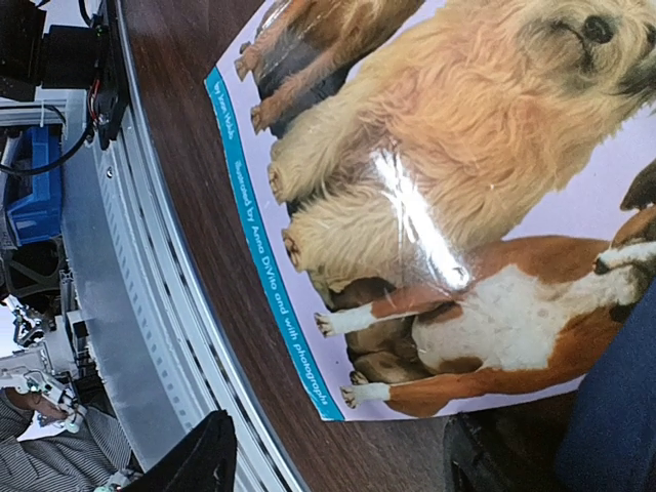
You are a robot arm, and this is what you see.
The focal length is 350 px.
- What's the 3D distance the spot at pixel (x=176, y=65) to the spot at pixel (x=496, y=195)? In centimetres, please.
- ~18.3 cm
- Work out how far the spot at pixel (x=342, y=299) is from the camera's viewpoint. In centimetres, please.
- ~10.9 cm
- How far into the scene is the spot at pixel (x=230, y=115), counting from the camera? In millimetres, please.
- ~137 mm
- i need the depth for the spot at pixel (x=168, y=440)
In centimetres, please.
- ~28.3 cm
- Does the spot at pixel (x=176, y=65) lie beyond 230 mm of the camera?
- no
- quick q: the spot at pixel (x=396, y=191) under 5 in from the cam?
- yes
